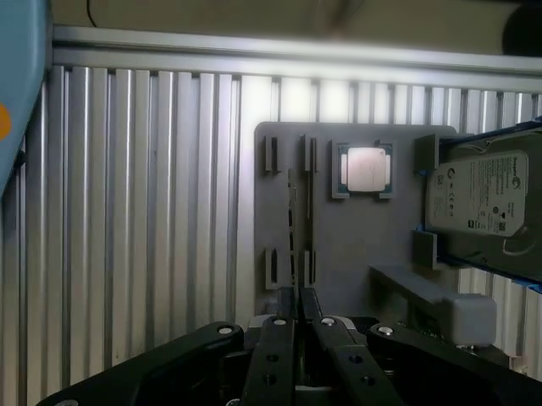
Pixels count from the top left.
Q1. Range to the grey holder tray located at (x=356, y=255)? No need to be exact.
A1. 33 centimetres.

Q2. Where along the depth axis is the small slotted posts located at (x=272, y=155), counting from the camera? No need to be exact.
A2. 32 centimetres.

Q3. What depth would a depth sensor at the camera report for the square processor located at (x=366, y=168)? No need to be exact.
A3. 32 centimetres.

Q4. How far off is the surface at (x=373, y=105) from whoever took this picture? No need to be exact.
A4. 34 centimetres.

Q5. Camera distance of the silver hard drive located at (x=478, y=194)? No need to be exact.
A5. 26 centimetres.

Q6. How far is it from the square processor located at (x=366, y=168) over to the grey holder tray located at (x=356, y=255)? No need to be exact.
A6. 9 centimetres.

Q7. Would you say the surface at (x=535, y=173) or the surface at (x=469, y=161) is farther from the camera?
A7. The surface at (x=469, y=161).

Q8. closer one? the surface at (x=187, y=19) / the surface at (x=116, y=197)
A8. The surface at (x=116, y=197).

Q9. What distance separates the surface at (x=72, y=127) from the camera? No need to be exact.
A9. 32 centimetres.

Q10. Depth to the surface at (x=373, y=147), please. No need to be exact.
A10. 32 centimetres.

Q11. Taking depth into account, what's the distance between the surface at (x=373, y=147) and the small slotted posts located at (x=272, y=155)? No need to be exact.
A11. 10 centimetres.

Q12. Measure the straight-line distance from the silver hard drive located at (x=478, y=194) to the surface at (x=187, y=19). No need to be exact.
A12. 115 centimetres.

